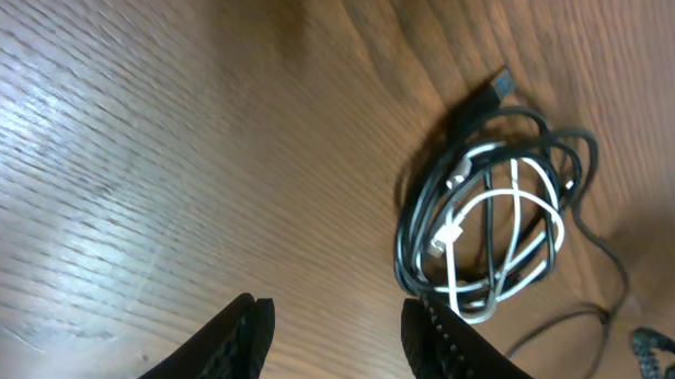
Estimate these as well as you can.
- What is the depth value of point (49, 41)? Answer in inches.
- 4.5 in
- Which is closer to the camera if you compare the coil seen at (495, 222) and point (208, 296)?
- Point (208, 296)
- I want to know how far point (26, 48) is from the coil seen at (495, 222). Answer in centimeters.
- 26.2 cm
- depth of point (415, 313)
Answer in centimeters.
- 9.4 cm
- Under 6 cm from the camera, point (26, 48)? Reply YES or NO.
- NO
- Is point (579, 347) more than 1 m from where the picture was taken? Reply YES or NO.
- NO
